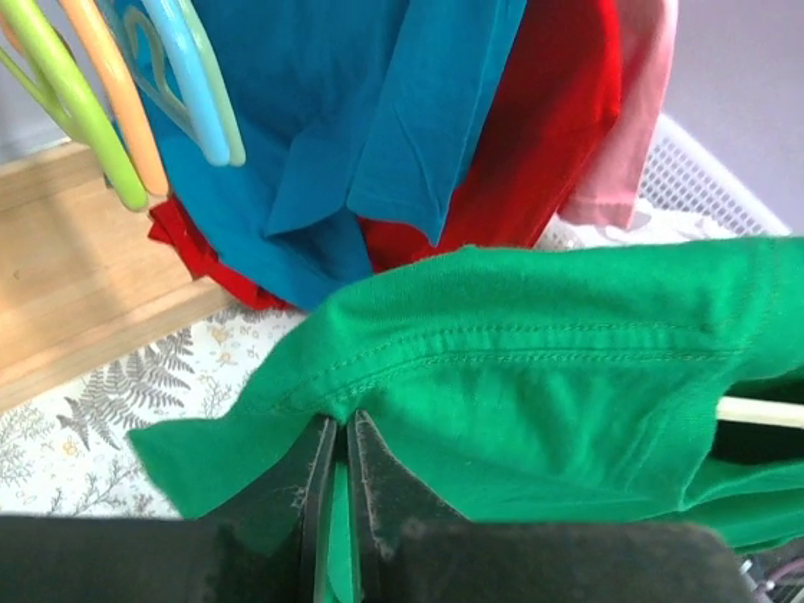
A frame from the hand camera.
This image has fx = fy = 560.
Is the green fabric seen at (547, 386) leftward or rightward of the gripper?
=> right
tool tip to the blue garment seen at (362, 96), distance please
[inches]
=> ~15.5 in
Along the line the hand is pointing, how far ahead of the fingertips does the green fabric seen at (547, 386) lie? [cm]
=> ~1.1 cm
